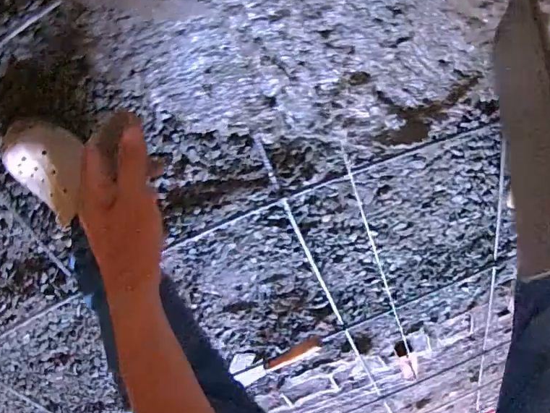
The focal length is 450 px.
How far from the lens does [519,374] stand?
526mm

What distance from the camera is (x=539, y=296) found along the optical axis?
0.613m

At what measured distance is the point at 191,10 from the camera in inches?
18.13

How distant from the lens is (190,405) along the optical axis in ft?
1.100
